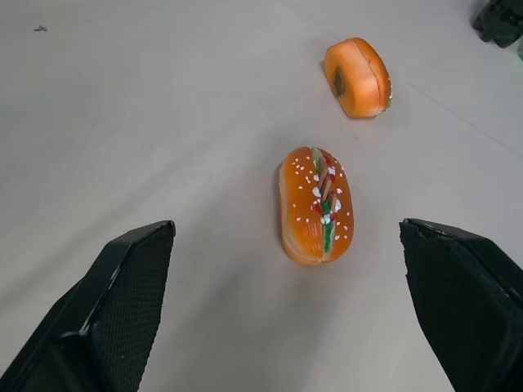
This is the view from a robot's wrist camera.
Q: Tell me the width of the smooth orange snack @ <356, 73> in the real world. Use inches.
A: 1.8 in.
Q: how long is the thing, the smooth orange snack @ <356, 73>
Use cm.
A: 6.9 cm.
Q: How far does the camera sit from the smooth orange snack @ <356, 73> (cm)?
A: 26.7 cm.
